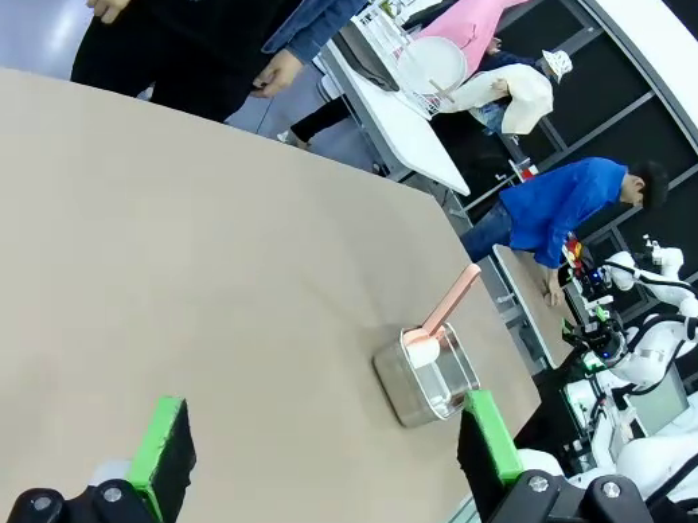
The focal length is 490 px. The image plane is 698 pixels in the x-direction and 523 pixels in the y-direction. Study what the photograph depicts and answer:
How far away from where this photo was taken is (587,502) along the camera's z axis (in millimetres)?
93

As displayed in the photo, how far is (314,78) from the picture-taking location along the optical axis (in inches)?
147.03

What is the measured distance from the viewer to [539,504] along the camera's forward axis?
91mm

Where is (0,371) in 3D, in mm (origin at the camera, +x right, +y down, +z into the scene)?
(-229, 73, 260)

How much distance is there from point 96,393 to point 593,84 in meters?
5.250

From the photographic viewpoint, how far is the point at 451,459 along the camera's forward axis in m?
0.638

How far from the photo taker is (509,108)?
3.208 metres

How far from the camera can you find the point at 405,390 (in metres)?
0.576

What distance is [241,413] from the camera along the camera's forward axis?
41.0cm

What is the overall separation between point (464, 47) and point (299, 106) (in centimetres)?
145.9

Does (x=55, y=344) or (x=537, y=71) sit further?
(x=537, y=71)

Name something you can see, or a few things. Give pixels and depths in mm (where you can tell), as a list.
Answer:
- table (93, 238): 380 mm
- pan (428, 377)

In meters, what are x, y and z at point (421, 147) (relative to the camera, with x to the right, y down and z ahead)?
(0.239, -0.372, 1.555)

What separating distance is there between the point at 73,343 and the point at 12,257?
0.082m

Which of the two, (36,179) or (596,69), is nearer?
(36,179)

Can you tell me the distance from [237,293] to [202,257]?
0.169 feet

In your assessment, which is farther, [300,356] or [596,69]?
[596,69]

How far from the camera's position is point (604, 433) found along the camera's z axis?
202.3cm
